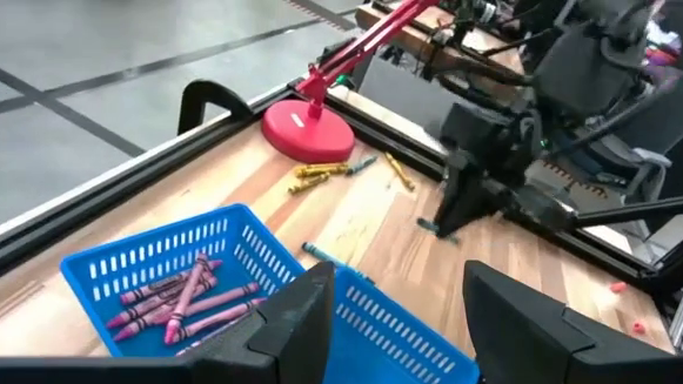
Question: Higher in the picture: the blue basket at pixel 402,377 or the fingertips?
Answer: the fingertips

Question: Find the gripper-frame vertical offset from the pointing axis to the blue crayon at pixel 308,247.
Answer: down: 128mm

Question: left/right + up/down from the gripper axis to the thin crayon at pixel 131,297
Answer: left: 204mm / down: 114mm

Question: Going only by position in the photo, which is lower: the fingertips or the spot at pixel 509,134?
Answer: the fingertips

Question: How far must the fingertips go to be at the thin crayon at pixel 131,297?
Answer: 289mm

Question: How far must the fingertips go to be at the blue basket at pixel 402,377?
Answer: 285mm

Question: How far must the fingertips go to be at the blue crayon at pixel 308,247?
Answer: 335mm

